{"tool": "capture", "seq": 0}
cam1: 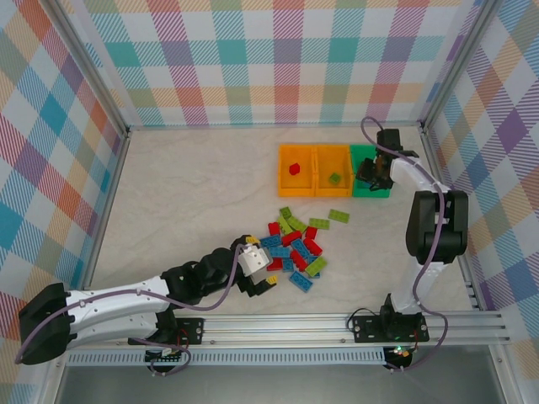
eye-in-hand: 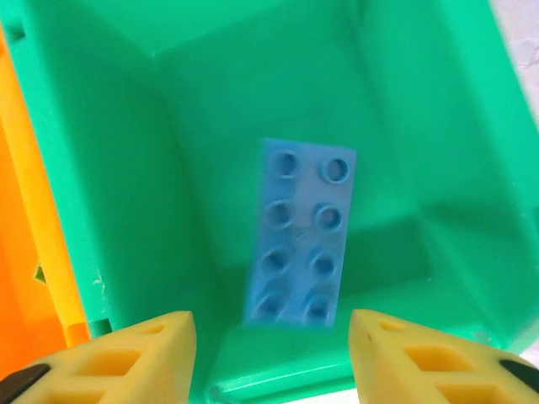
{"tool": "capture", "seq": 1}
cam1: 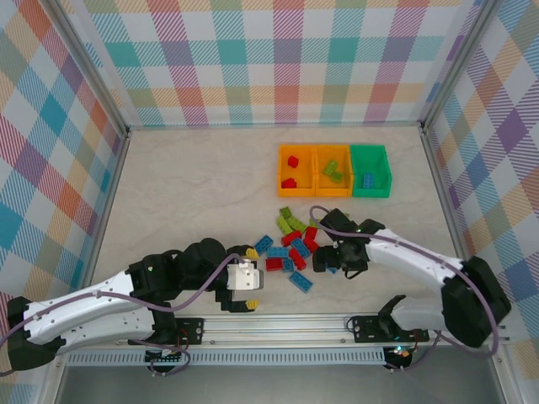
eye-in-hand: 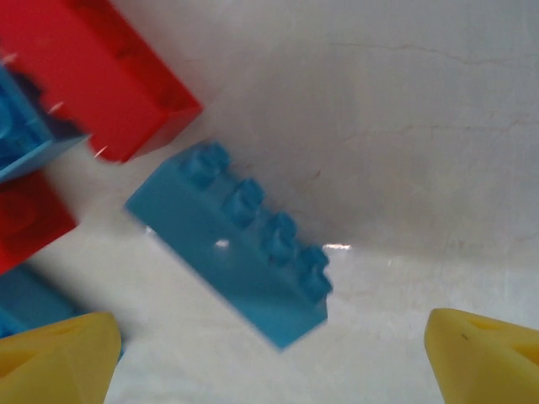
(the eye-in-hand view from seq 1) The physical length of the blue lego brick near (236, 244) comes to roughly 6.2 cm.
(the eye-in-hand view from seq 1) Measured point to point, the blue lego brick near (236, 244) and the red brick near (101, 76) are 5.4 cm apart.
